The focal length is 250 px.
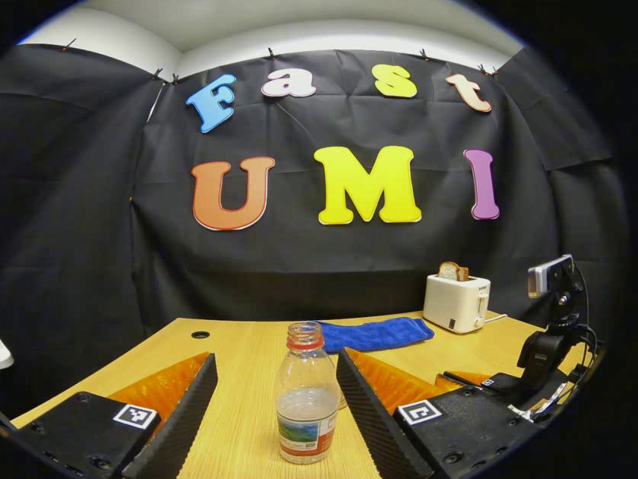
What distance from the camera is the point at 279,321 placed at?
0.699m

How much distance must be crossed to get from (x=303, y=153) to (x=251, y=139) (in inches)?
8.02

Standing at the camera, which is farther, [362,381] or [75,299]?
[75,299]

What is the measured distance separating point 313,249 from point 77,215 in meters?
0.752

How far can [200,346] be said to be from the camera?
0.457 m

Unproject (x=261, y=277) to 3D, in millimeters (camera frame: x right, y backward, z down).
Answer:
(-168, -686, 129)

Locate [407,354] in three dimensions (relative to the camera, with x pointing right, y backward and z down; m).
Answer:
(0.207, -0.450, 0.279)

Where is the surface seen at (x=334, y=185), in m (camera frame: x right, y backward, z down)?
(0.052, -0.726, -0.190)

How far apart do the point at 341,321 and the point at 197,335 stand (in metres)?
0.409

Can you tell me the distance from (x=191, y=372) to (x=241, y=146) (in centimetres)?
82.2

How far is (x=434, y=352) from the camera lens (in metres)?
0.447

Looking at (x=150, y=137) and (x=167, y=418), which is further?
(x=150, y=137)

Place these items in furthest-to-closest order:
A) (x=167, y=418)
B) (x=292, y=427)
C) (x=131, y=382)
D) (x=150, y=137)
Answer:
1. (x=150, y=137)
2. (x=131, y=382)
3. (x=292, y=427)
4. (x=167, y=418)

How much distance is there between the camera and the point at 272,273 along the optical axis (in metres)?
0.685

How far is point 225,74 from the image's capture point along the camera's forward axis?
790 mm

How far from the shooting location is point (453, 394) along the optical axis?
0.069 m

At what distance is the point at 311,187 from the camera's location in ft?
2.387

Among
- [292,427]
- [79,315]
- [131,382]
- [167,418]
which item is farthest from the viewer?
[79,315]

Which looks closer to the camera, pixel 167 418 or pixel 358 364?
pixel 167 418

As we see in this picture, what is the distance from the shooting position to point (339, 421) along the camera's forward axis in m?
0.235

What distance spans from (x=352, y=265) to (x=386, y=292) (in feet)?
0.503

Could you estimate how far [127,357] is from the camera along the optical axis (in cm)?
32.2

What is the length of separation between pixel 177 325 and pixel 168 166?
0.623m
